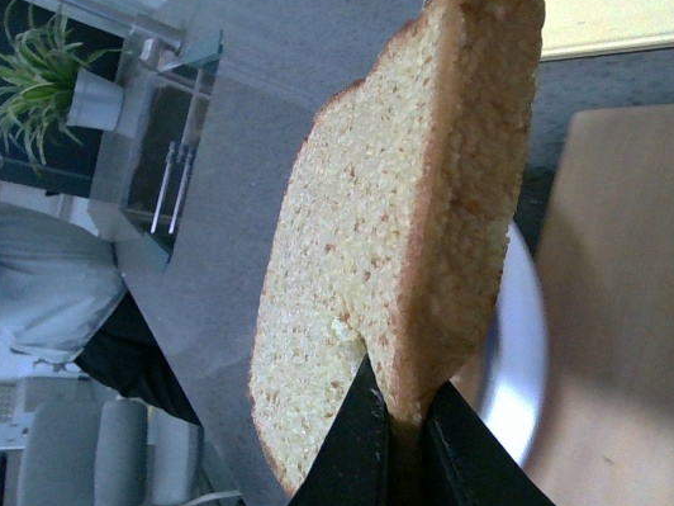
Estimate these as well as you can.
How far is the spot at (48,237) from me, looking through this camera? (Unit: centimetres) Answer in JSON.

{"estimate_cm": 112}

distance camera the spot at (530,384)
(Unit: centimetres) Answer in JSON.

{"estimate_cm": 19}

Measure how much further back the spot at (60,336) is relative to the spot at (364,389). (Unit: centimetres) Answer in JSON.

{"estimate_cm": 104}

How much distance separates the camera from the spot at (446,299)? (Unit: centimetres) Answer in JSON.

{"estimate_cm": 8}

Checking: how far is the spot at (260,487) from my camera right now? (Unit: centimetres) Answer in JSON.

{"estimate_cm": 42}

